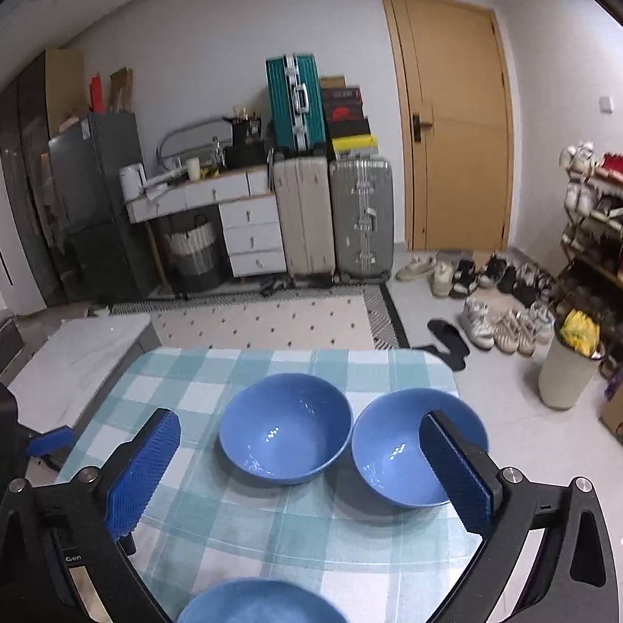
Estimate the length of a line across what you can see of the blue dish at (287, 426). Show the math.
Physical span ~ 15.5 cm
Edge pixels: (259, 381), (315, 475)
Apparent span = sqrt((315 - 259)**2 + (475 - 381)**2) = 109 px
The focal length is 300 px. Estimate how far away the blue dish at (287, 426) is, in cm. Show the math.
Depth = focal length * physical span / apparent span = 300 * 15.5 / 109 = 42.7 cm
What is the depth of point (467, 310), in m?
1.24
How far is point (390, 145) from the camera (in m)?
1.66
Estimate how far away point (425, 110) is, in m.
1.47
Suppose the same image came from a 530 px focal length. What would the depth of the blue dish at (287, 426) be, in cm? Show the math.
Depth = focal length * physical span / apparent span = 530 * 15.5 / 109 = 75.4 cm
